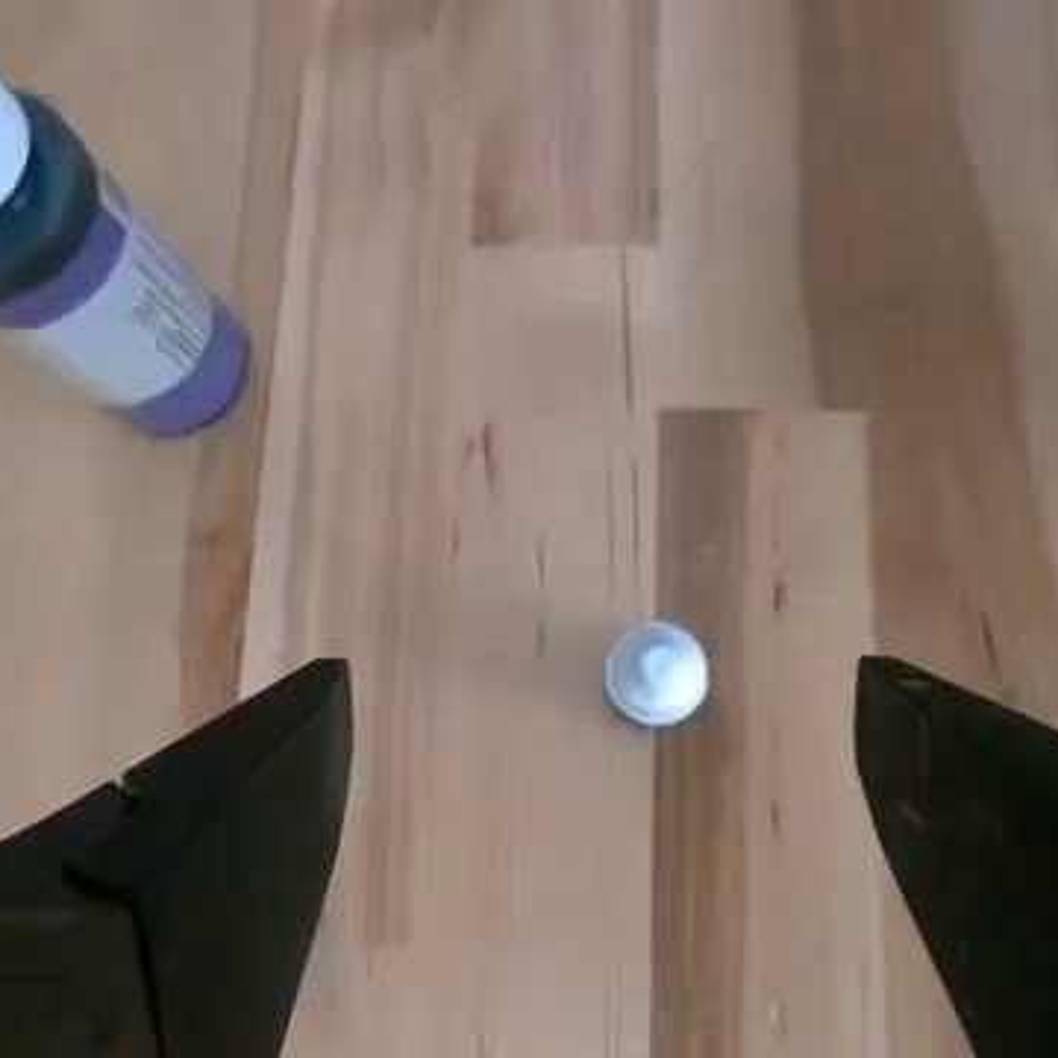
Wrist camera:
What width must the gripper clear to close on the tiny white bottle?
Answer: About 1.8 cm.
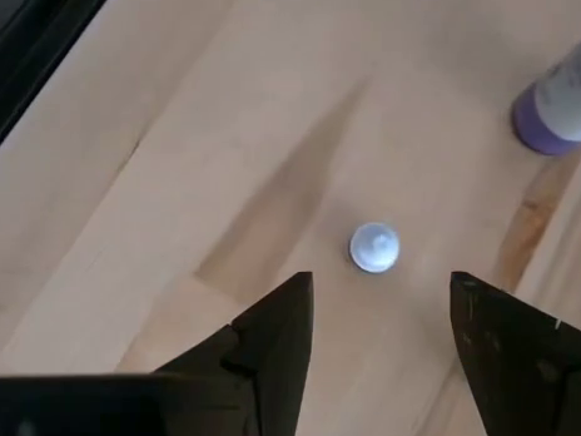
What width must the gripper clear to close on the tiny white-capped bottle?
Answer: About 1.7 cm.
